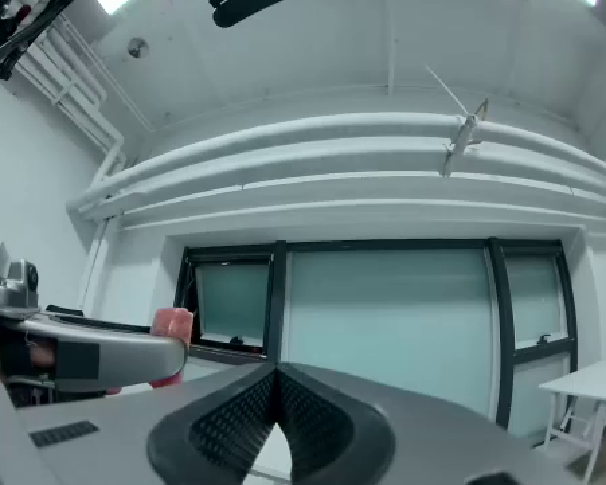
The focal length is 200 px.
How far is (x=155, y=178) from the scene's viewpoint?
3.669 feet

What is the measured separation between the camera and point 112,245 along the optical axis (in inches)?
49.63

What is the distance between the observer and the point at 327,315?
122.9cm

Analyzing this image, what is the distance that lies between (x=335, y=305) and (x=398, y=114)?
41.60 inches

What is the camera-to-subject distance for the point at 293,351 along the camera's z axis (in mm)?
1161

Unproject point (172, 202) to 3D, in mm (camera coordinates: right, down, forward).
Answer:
(-904, -306, 1253)

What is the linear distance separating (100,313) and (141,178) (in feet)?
3.890

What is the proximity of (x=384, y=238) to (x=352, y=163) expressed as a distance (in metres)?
0.565

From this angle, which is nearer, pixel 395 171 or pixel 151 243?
pixel 395 171

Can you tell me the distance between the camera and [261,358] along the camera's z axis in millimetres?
1100

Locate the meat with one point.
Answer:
[169, 324]

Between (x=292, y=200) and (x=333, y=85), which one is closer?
(x=292, y=200)

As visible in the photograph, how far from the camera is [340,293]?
127.2cm

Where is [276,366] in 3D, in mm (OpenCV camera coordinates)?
(-13, 65, 95)

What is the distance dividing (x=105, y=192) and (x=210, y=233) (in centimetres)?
81.7

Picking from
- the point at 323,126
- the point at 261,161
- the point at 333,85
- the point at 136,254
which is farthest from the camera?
the point at 333,85

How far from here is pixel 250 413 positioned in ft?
0.221

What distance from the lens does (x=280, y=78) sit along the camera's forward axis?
159.0 cm
